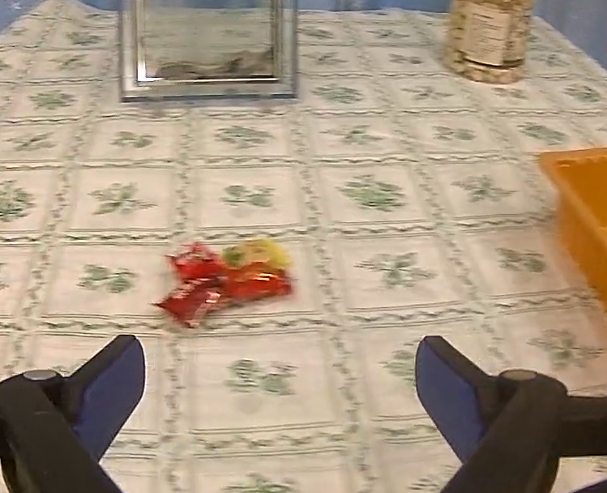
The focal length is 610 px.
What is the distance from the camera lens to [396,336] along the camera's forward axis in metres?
0.38

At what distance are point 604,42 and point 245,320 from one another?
97.2 cm

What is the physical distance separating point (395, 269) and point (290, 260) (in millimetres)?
75

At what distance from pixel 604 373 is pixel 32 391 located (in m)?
0.37

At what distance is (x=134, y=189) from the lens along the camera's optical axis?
0.48 m

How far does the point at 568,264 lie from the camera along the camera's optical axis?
43.8cm

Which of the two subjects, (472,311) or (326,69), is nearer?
(472,311)

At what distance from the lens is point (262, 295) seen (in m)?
0.40

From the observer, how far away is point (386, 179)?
505 mm

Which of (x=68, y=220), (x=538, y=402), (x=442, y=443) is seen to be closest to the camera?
(x=538, y=402)

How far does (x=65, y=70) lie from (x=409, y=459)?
54.8 cm

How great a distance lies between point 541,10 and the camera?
907 millimetres

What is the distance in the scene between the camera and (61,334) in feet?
1.19

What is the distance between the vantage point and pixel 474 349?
375 millimetres

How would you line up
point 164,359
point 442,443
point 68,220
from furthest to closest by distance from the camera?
point 68,220, point 164,359, point 442,443

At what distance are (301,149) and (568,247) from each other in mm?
244

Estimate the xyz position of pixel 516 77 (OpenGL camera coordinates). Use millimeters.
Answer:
(253, 196, -666)

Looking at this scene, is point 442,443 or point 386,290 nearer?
point 442,443

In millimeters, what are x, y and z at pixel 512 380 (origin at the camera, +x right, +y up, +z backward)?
(37, -24, -101)

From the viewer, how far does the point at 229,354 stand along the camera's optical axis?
364 mm

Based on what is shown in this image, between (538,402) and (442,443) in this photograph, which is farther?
(442,443)

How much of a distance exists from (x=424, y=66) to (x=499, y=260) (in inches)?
13.00

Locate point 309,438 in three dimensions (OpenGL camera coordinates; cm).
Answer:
(0.4, -10.6, -32.3)
